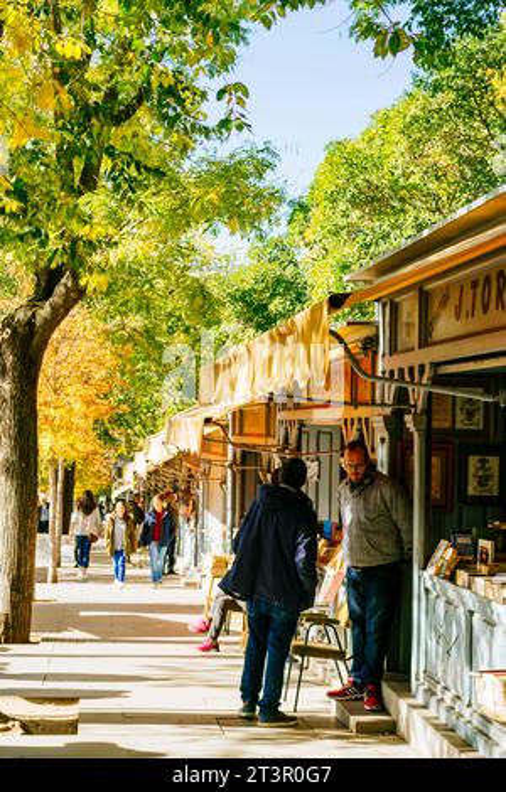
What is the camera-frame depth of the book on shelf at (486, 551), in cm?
902.3
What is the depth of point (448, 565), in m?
9.31
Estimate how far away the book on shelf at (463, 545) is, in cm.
951.6
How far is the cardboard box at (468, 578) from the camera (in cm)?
885.2
